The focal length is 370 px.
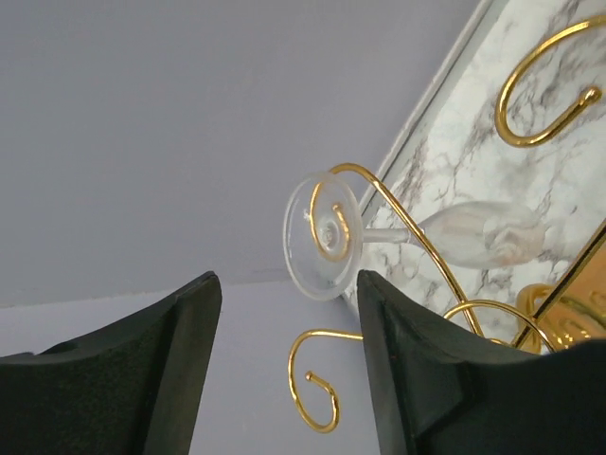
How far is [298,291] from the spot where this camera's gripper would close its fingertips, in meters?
0.590

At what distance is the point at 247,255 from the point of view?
0.648 meters

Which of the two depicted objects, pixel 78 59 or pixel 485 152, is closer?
pixel 78 59

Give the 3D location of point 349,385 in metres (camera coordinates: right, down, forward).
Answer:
(0.071, 0.249, 0.605)

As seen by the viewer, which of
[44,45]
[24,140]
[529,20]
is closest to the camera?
[44,45]

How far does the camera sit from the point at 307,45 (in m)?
0.441

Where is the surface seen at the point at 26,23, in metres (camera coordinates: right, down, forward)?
(-0.244, -0.182, 0.320)

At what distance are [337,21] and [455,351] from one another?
0.457m

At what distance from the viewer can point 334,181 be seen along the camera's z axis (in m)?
0.193

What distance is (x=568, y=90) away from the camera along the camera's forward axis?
406 mm

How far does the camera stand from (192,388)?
109 mm

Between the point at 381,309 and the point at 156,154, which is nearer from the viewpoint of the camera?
the point at 381,309

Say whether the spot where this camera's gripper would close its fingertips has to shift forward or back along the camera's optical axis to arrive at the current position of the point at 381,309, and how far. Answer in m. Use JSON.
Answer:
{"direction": "back", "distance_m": 0.044}

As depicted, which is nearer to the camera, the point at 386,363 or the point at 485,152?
the point at 386,363

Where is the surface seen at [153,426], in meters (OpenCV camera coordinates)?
(-0.034, 0.043, 0.081)

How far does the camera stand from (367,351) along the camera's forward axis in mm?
127

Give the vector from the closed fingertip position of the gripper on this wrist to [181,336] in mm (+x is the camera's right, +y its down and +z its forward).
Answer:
(-26, 9, -50)

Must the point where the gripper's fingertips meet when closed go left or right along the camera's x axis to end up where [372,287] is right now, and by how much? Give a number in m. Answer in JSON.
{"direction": "right", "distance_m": 0.029}

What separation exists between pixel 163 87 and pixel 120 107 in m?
0.050

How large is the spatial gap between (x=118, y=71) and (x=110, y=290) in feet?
1.073

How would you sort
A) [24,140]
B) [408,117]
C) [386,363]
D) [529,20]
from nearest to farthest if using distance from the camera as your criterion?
1. [386,363]
2. [24,140]
3. [529,20]
4. [408,117]

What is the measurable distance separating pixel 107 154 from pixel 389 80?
38.5 centimetres

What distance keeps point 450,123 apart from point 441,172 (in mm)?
70

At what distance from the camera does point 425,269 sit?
0.559 meters

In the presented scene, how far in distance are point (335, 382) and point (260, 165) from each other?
0.363 m

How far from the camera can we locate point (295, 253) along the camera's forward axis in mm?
222

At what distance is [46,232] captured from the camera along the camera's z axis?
45.1 cm
